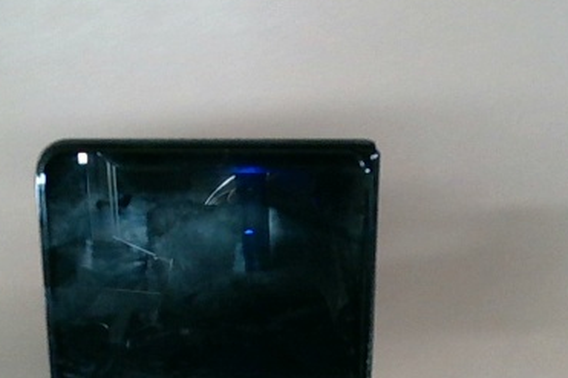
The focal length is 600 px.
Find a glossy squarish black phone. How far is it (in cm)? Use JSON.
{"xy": [207, 265], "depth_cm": 12.2}
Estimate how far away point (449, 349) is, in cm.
43.4
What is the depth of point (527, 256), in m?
0.415
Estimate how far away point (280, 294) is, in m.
0.124
